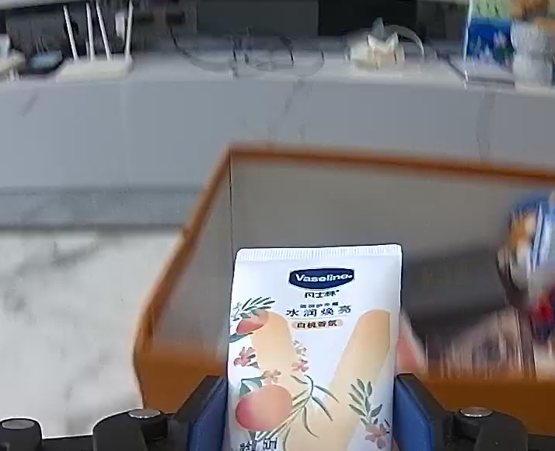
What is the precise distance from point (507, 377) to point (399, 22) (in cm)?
155.9

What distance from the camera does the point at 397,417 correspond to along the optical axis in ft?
0.46

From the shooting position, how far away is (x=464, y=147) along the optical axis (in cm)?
146.0

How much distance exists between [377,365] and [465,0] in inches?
63.48

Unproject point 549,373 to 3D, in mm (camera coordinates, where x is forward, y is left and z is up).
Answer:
(203, -105, -57)

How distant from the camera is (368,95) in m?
1.40

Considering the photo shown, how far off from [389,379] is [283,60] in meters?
1.44

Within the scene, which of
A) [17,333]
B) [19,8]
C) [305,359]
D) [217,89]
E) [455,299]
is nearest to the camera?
[305,359]

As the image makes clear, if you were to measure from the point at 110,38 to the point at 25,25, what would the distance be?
293mm

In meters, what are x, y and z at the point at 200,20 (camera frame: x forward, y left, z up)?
(1.594, 0.227, 0.589)

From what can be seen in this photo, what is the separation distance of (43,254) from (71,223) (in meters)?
0.92

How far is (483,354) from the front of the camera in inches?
11.11

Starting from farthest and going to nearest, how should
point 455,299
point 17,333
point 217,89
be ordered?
point 217,89, point 17,333, point 455,299

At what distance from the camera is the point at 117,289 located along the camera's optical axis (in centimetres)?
45.1

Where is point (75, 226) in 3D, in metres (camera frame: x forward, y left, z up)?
(1.347, 0.490, 0.000)

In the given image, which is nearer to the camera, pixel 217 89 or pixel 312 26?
pixel 217 89

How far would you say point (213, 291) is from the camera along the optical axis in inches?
14.29

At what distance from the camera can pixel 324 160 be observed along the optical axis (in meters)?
0.40

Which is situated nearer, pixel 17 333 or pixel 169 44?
pixel 17 333

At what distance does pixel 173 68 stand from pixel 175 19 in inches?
7.24

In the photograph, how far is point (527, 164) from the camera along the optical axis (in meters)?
1.48

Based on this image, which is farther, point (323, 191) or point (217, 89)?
point (217, 89)

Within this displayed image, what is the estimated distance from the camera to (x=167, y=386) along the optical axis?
223mm
